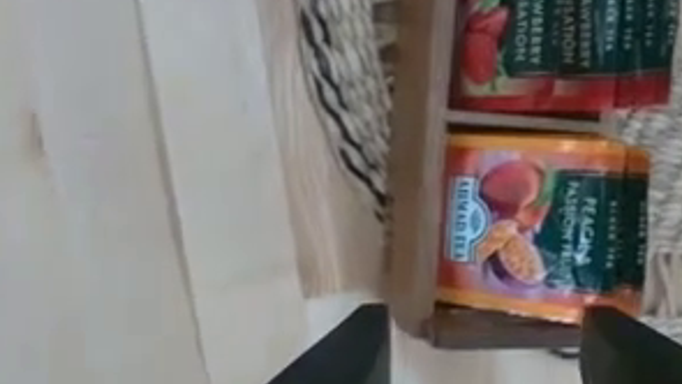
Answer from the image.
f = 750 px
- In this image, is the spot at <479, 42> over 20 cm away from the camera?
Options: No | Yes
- Yes
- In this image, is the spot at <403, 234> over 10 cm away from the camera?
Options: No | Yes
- Yes
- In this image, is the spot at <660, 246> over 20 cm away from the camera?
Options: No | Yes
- Yes
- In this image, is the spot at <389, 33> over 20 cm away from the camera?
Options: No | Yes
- Yes
